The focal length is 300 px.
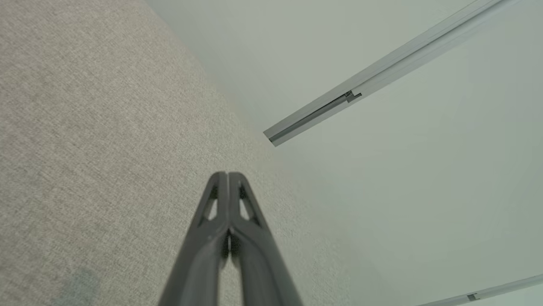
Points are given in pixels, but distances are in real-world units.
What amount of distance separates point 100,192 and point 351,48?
0.621 meters

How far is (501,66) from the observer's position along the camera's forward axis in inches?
27.45

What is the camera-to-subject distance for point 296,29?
63.5cm

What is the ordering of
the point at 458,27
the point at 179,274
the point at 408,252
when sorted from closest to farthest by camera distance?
the point at 179,274 → the point at 458,27 → the point at 408,252

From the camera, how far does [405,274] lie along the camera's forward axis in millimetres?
1088

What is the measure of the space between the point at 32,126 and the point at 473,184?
3.304 ft

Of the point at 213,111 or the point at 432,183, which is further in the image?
the point at 432,183

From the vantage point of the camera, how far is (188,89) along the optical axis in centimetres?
31.2

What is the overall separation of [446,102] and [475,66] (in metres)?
0.094

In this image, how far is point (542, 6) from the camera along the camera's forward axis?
2.073 ft

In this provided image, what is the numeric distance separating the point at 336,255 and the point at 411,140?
1.627 ft

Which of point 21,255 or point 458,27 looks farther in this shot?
point 458,27

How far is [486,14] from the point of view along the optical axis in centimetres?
64.0

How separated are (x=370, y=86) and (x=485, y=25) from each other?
248mm

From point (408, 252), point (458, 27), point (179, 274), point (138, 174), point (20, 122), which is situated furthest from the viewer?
point (408, 252)

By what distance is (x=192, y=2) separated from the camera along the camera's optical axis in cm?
59.3

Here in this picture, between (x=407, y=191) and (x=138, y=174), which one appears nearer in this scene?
(x=138, y=174)

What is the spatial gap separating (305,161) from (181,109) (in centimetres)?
59.9

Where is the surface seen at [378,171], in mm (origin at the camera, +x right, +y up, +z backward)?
(293, -52, -855)

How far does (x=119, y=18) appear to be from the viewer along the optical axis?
270mm

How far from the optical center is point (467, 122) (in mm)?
771

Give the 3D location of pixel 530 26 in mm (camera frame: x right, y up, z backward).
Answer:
(533, 260, -652)

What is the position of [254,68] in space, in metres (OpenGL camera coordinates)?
(-0.040, 0.194, -0.680)
